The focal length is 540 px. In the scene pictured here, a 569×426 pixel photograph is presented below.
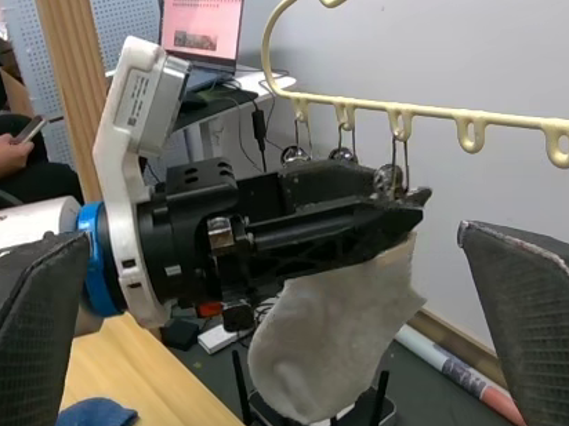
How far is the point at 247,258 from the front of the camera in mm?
208

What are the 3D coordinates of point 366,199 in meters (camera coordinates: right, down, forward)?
(0.033, -0.006, 0.221)

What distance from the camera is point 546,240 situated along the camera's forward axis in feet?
0.30

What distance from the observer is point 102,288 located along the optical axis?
21.6 centimetres

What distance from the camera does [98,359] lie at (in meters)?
0.45

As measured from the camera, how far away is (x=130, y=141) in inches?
8.03

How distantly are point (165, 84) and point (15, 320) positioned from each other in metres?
0.15

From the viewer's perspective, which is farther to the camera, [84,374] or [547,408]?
[84,374]

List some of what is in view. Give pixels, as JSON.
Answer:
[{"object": "grey sock", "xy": [334, 327]}]

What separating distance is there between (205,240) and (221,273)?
1.5 cm

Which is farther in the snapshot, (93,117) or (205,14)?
(205,14)

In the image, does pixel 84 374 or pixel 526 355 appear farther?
pixel 84 374

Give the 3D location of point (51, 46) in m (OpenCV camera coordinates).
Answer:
(-0.209, -0.150, 0.456)

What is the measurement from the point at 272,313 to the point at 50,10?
34.0cm

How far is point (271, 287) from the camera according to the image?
0.22m

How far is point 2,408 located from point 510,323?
0.08m

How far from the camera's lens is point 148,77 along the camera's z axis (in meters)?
0.20

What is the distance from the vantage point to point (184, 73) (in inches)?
8.08
